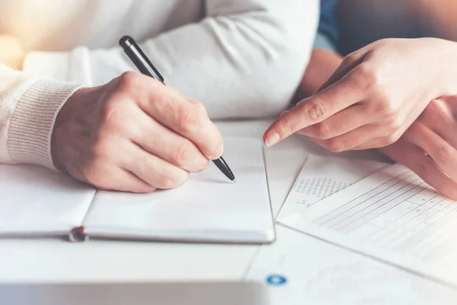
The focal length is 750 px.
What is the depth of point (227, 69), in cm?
62.4
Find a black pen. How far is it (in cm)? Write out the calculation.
Location: (157, 75)
Endpoints: (123, 37), (234, 181)
Size in the image = √((234 − 123)² + (181 − 37)²) = 182 px
True size ≈ 12.5 cm
Distance = focal length × true size ÷ size in the image = 750 × 12.5 ÷ 182 = 51.5 cm
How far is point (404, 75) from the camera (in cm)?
53.0
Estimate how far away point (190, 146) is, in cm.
48.9
